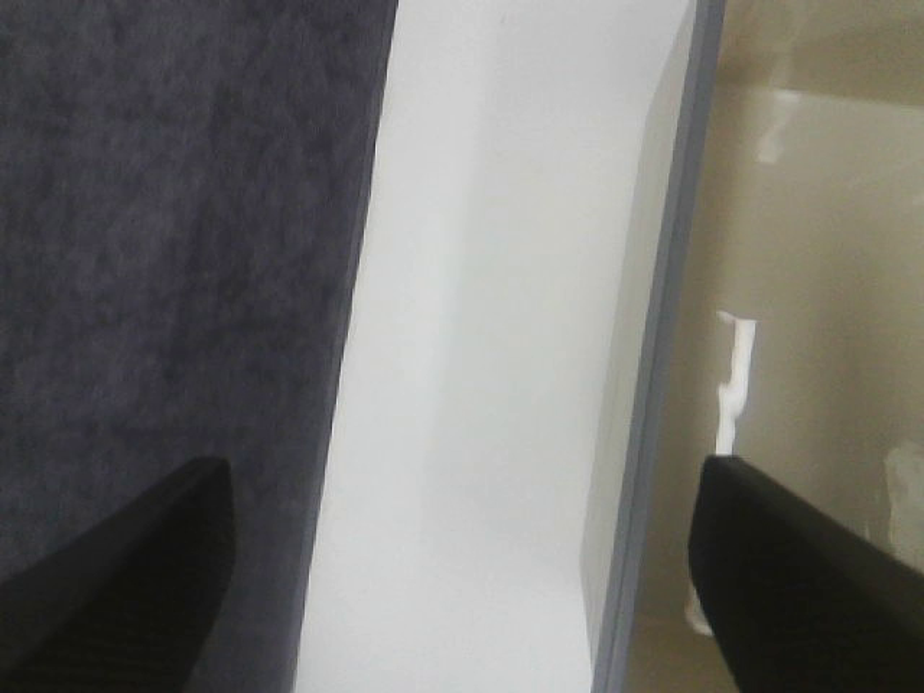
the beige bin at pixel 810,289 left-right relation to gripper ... right
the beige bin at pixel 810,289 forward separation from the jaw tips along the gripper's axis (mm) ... 286
